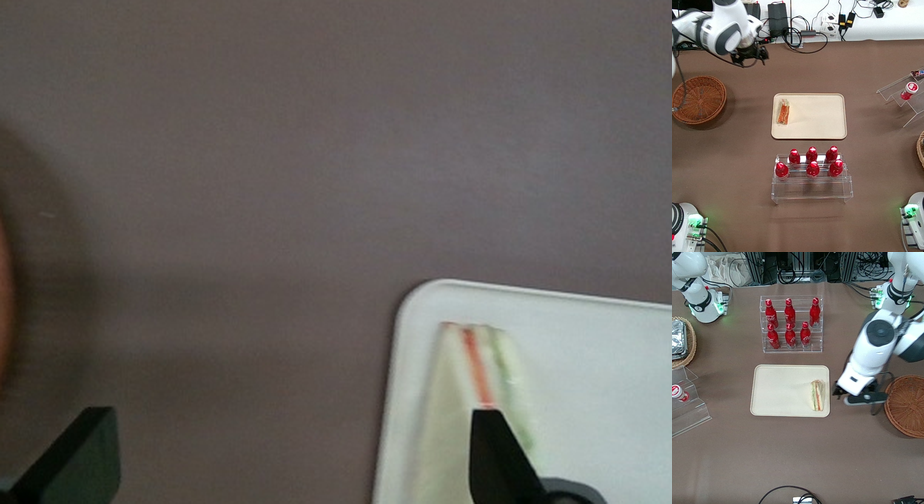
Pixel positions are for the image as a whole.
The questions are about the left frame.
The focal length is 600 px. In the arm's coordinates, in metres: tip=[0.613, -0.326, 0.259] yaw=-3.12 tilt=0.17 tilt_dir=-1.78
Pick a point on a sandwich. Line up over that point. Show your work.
Sandwich: at (445, 449)
Going straight down, the gripper lands at: (309, 300)
Offset right in the picture ≈ 0.096 m
Offset up in the picture ≈ -0.105 m
Picture right, in the arm's axes = (cos(yaw), sin(yaw)) = (cos(-3.12), sin(-3.12)) = (-1.000, -0.022)
Picture up, in the arm's axes = (-sin(yaw), cos(yaw)) = (0.022, -1.000)
Move = offset right * picture right + offset up * picture up = 0.096 * (-1.000, -0.022) + (-0.105) * (0.022, -1.000) = (-0.098, 0.103) m
Target = tip + move = (0.613, -0.326) + (-0.098, 0.103) = (0.515, -0.223) m
Length of the move = sqrt((-0.098)^2 + 0.103^2) = 0.142 m
Already lined up (within 0.02 m)? 0.142 >= 0.02, so no
